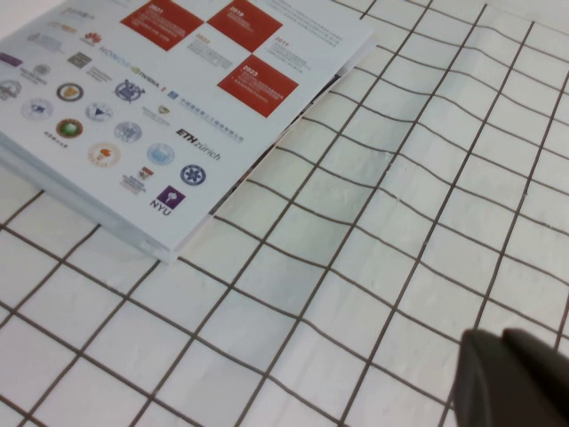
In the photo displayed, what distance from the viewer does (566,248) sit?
0.373 meters

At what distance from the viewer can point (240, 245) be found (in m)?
0.347

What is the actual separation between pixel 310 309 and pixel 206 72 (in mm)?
197

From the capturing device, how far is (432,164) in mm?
403

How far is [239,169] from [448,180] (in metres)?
0.154

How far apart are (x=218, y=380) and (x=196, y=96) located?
204 mm

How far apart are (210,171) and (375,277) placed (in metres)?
0.130

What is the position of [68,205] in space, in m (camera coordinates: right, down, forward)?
(-0.136, -0.012, 0.347)

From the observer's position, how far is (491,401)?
89mm

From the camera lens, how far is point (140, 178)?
1.142 ft

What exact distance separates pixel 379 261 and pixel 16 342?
0.718 ft

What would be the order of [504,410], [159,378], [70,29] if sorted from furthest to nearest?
[70,29]
[159,378]
[504,410]

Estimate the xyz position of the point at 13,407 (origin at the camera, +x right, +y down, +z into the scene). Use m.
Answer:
(-0.138, 0.094, 0.280)

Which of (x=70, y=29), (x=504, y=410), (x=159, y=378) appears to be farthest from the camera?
(x=70, y=29)

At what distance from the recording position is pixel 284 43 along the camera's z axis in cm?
44.3

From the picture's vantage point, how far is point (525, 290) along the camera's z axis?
1.150 feet

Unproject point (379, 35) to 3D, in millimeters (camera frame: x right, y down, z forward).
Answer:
(86, -169, 482)

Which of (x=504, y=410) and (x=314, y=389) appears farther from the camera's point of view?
(x=314, y=389)

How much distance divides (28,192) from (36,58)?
0.337ft

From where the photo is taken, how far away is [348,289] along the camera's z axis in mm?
337

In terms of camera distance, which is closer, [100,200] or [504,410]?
[504,410]

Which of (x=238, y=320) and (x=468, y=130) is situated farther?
(x=468, y=130)

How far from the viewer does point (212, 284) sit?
33.0 cm
